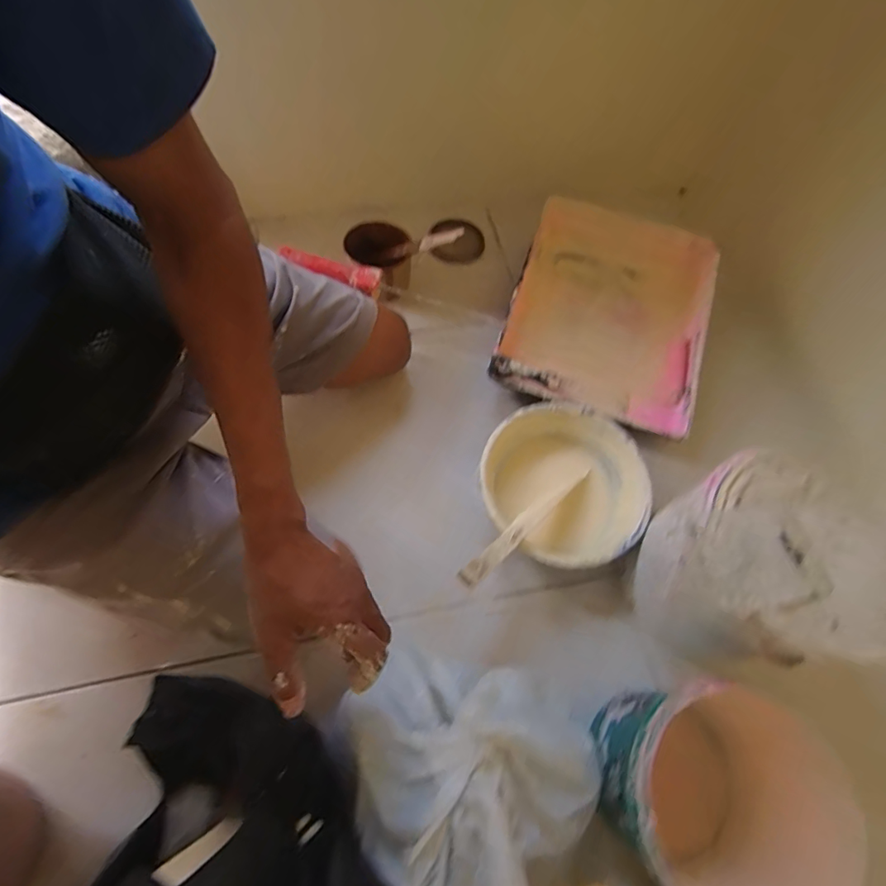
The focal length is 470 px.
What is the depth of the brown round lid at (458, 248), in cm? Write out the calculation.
Edges: (427, 233), (482, 233)
Actual size ≈ 9.5 cm
Size in pixels = 482 - 427 = 55 px
Distance = focal length · actual size / size in pixels = 470 · 9.5 / 55 = 81.2 cm
